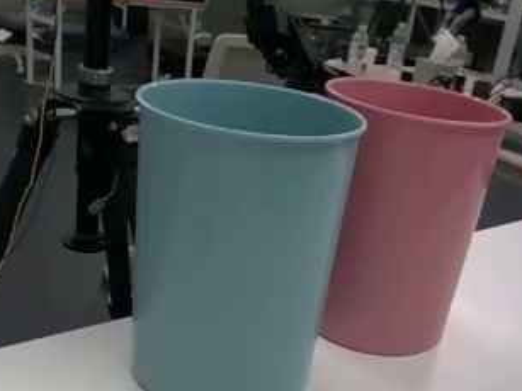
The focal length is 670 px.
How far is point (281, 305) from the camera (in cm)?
47.0
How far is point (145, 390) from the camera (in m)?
0.52
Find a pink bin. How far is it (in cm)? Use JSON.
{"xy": [414, 215], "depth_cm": 55.5}
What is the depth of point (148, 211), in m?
0.46
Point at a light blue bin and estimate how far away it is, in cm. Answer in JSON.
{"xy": [237, 249], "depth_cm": 44.1}
